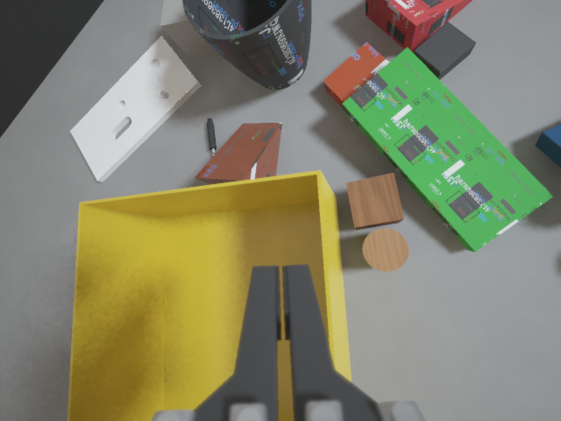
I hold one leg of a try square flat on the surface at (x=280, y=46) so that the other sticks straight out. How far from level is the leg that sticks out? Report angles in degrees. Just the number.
7
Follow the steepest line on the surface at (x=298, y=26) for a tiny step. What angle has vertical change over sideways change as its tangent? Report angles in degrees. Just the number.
82
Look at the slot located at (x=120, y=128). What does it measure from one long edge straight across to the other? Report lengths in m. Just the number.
0.015
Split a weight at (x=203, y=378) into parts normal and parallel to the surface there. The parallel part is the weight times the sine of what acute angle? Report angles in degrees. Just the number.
0
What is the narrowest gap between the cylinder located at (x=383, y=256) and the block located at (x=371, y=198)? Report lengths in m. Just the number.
0.004
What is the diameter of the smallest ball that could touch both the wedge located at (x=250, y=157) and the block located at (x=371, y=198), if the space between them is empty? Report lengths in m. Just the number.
0.074
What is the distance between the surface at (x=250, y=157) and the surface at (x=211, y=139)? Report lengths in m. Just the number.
0.086
